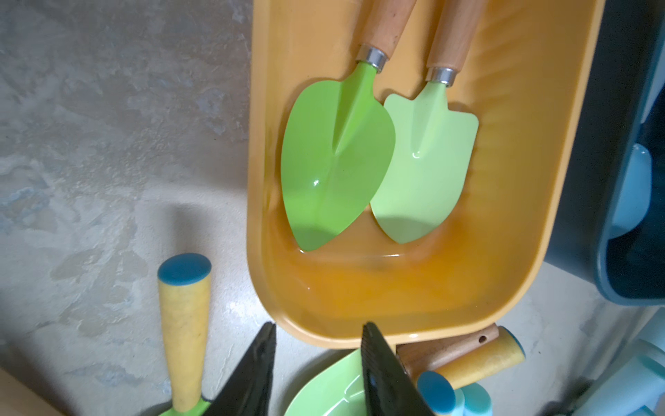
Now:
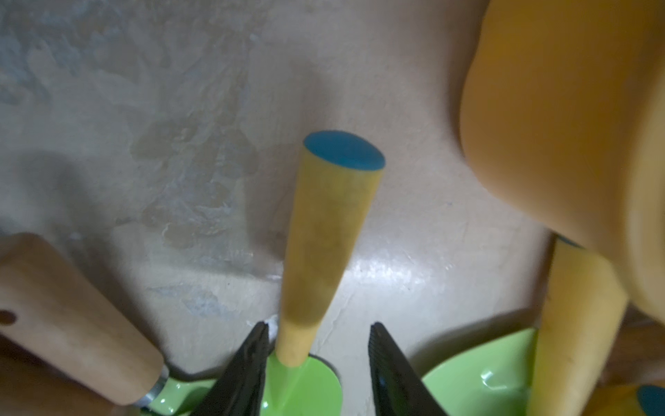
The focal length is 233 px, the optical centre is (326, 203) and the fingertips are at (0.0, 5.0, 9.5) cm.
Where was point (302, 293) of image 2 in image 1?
[173, 357]
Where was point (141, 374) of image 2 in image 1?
out of view
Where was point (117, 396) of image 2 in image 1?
out of view
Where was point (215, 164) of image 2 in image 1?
[116, 274]
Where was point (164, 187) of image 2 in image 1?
[77, 295]
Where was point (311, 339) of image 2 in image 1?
[196, 389]
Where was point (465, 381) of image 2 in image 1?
[330, 395]
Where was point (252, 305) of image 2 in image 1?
[155, 369]
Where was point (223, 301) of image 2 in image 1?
[130, 371]
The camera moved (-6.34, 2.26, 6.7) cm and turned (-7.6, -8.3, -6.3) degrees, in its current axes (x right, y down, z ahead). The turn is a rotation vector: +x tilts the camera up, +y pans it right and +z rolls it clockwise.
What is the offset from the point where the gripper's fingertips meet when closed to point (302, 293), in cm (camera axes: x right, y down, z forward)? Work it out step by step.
In image 1: (173, 357)
Lens distortion: small
Corrected for the turn = (173, 357) rotated by (7.6, 8.3, 6.3) degrees = (214, 293)
Shift in x = 214 - 302 = -88 px
Pixels from centre = 214 - 326 = -112 px
Depth = (focal length * move right - pixels from centre * move ahead) / shift = (233 * (-6.34) - (-112) * 6.7) / (-88) = (-1477.22 - (-750.4)) / (-88) = -726.82 / (-88) = 8.3 cm
Right of the camera ≈ -0.8 cm
Down from the camera ≈ 3.0 cm
Offset = (right, down, depth) - fingertips = (-0.8, 3.0, 8.3) - (0.0, 5.0, 9.5) = (-0.8, -2.0, -1.2) cm
Would closing now pinch that exact spot? no
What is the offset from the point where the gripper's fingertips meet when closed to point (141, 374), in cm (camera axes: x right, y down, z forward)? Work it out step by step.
In image 1: out of view, so can't triangulate
Depth by eye ≈ 10.1 cm
Right of the camera ≈ -8.0 cm
Down from the camera ≈ 7.0 cm
Offset = (right, down, depth) - fingertips = (-8.0, 7.0, 10.1) - (0.0, 5.0, 9.5) = (-8.0, 2.0, 0.6) cm
Would closing now pinch that exact spot? no
